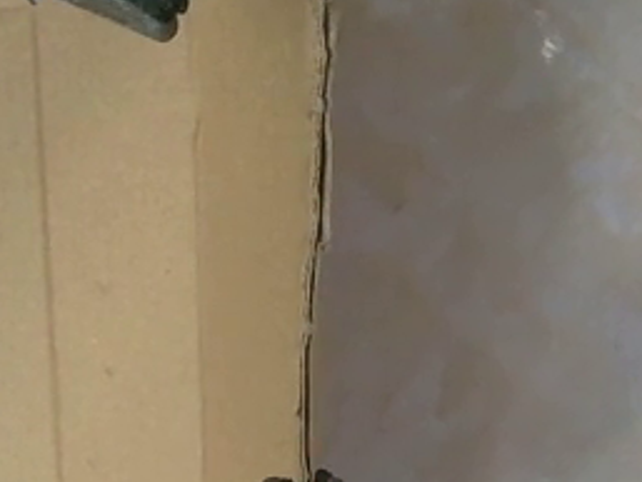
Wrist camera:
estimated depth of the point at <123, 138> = 10.0 inches
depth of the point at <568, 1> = 8.6 inches
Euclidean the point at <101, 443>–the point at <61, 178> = 2.9 inches
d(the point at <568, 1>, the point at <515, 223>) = 1.9 inches
